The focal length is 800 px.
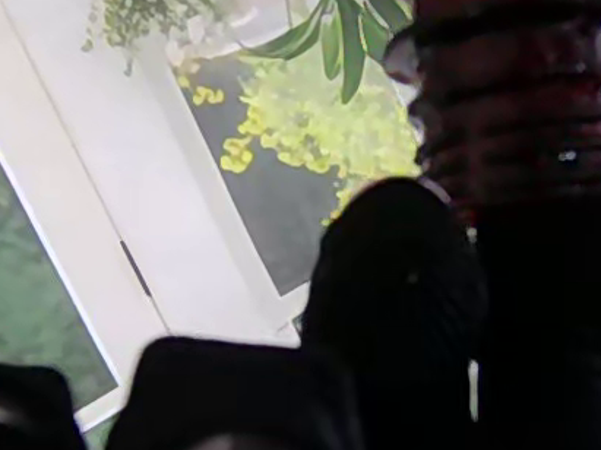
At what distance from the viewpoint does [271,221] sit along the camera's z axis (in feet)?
1.928

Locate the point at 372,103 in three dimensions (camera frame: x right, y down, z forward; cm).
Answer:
(6.0, -10.0, 67.2)

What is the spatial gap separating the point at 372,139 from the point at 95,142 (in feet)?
0.795

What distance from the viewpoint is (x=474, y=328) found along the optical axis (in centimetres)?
8.2

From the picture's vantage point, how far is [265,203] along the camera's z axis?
0.586m

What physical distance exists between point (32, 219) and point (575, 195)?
16.92 inches

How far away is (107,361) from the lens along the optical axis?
1.616 ft

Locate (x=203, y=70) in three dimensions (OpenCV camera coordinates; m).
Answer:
(-0.067, -0.107, 0.572)

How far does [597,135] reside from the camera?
3.87 inches

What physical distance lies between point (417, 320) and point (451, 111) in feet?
0.116

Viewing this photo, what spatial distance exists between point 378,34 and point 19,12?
305 millimetres

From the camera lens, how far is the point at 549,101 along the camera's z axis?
0.323 ft

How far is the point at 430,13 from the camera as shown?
0.105 meters

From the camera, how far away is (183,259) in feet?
1.764

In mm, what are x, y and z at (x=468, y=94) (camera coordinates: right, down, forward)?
(21, -16, 102)

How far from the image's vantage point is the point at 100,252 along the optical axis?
0.503 meters

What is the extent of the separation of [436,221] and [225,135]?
1.642 feet
